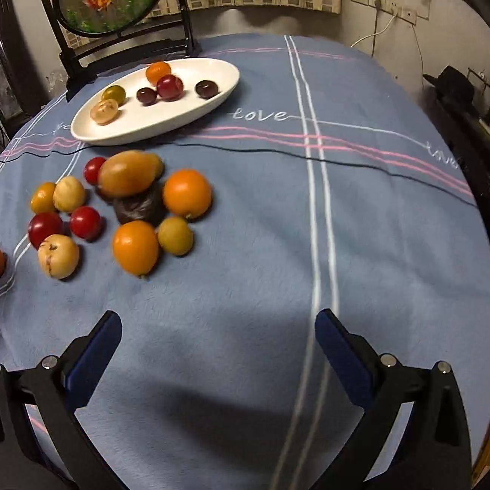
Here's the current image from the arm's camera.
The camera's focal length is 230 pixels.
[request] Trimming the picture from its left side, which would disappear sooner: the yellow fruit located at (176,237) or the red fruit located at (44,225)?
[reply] The red fruit
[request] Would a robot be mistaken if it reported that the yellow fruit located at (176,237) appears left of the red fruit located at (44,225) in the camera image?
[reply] Yes
